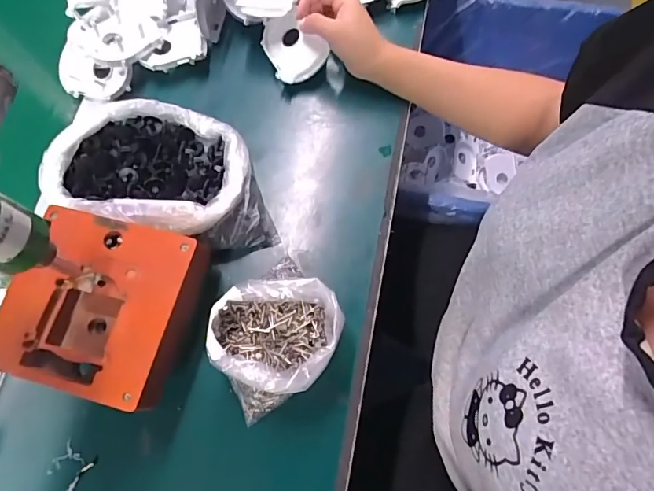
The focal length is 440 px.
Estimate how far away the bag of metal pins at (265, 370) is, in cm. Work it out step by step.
Edge pixels: (215, 367), (332, 290)
True size ≈ 12.9 cm
Apparent size = √((332 − 215)² + (367 − 290)²) = 140 px
Distance = focal length × true size / apparent size = 440 × 12.9 / 140 = 40.5 cm
